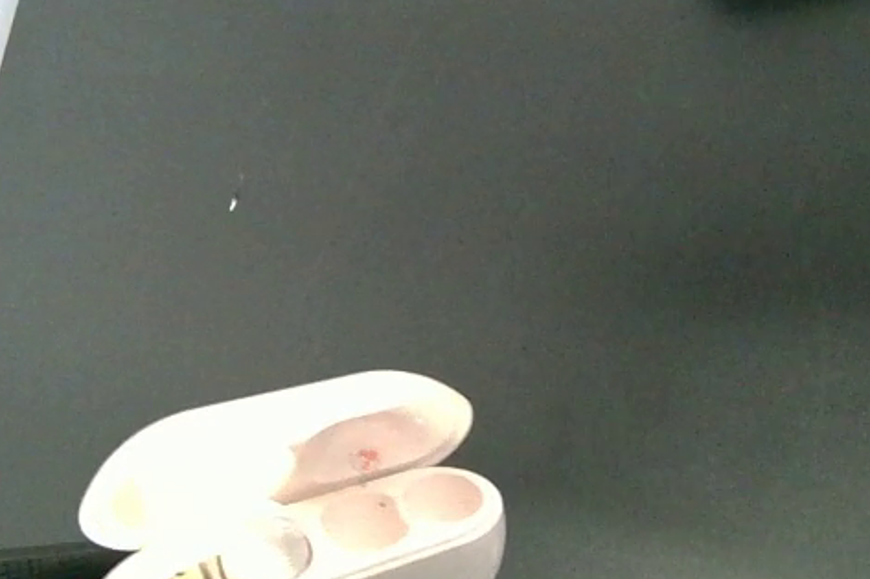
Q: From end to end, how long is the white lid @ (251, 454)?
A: 7 cm.
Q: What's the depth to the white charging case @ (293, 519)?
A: 13 cm.
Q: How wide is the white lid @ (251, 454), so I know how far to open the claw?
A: 2 cm.
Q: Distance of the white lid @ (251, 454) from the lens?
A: 13 cm.
